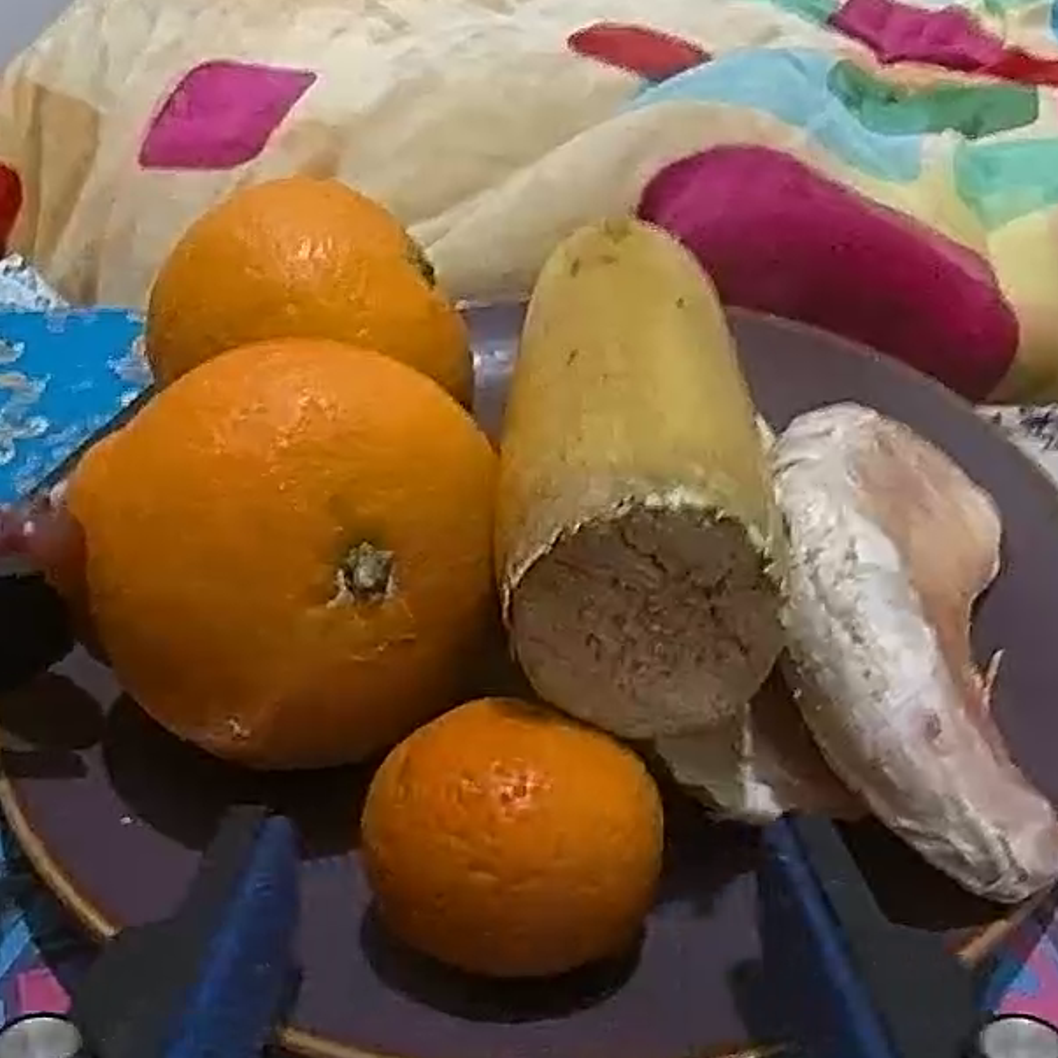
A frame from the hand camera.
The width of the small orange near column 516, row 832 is 3.6 centimeters.
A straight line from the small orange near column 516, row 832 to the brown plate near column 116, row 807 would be 6.7 centimeters long.
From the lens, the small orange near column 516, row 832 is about 12.0 centimeters away.
